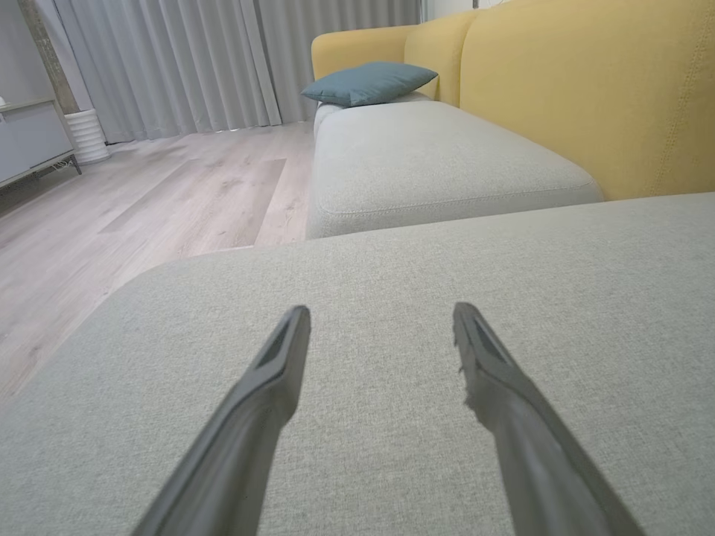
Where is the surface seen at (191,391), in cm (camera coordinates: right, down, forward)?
(-12.1, 9.0, 26.6)

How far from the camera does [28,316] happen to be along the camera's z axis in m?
1.097

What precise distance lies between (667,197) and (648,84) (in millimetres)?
237

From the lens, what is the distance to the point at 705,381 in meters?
0.209

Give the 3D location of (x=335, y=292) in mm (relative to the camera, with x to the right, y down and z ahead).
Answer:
(-20, 23, 346)

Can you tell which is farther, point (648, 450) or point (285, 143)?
point (285, 143)

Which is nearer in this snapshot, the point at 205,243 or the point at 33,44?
the point at 205,243

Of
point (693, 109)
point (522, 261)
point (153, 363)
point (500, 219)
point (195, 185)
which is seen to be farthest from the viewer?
point (195, 185)

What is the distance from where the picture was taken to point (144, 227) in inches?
63.59

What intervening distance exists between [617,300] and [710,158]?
20.11 inches

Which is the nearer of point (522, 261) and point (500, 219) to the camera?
point (522, 261)

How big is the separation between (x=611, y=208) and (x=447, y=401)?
38.6 cm

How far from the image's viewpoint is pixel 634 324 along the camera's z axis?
25.5 cm

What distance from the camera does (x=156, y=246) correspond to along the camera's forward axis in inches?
55.96

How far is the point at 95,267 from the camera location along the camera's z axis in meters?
1.331

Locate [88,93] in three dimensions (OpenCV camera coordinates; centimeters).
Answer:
(-241.7, -157.2, 338.2)

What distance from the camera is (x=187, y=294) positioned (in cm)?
39.3

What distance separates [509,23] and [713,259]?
3.416ft

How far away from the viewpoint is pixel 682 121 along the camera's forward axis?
541 mm

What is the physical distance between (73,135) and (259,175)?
5.572 feet

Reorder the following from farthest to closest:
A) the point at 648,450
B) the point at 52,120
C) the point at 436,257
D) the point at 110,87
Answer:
the point at 110,87 > the point at 52,120 > the point at 436,257 > the point at 648,450

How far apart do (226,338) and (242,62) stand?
3.666 metres

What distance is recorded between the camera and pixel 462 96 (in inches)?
58.59
